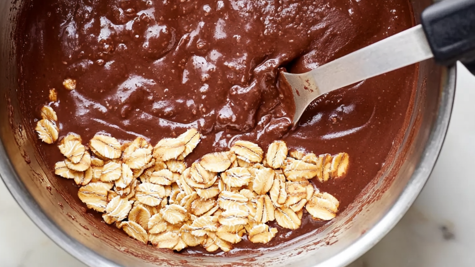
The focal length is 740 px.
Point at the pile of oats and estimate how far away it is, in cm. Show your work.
Location: (196, 188)
Opposite edges: (57, 171), (336, 202)
Size in pixels = sqrt((336 - 57)**2 + (202 - 171)**2) = 281 px
Actual size ~ 11.6 cm
Depth = focal length * actual size / size in pixels = 740 * 11.6 / 281 = 30.5 cm
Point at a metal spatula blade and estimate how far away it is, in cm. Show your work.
Location: (358, 66)
Opposite edges: (292, 94), (425, 38)
Size in pixels = sqrt((425 - 292)**2 + (94 - 38)**2) = 144 px
Actual size ~ 5.1 cm
Depth = focal length * actual size / size in pixels = 740 * 5.1 / 144 = 26.2 cm
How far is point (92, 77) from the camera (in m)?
0.305
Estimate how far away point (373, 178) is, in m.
0.306
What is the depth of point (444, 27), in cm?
23.6
